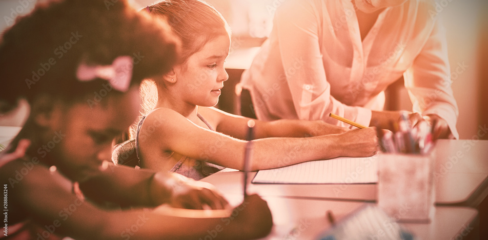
Q: Estimate the real-world distance between the lined notebook page at pixel (323, 172) and the yellow pencil at pixel (346, 121). Use a full sentence.
A: Between the lined notebook page at pixel (323, 172) and the yellow pencil at pixel (346, 121), the distance is 184 mm.
Q: Please tell me the depth of the pencil holder as seen from the camera. Use a full sentence.
A: The distance from the camera to the pencil holder is 557 mm.
Q: distance camera the yellow pencil
Use a full sentence.
A: The scene depth at the yellow pencil is 854 mm.
Q: I'd like the distance from the camera to the spot at (295, 9). Use a full sentence.
A: In camera coordinates, the spot at (295, 9) has a depth of 924 mm.
Q: Distance of the lined notebook page from the lens? Use a full sentence.
A: From the lens, the lined notebook page is about 712 mm away.
Q: Work out how far the spot at (311, 79) is from the pencil holder at pixel (407, 186). Use a full sentence.
A: Taking depth into account, the spot at (311, 79) and the pencil holder at pixel (407, 186) are 431 mm apart.
Q: Seen from the camera, which is farther off, the spot at (85, 11) or the spot at (429, 100)? Use a full sentence.
A: Seen from the camera, of the spot at (85, 11) and the spot at (429, 100) the further one is the spot at (429, 100).
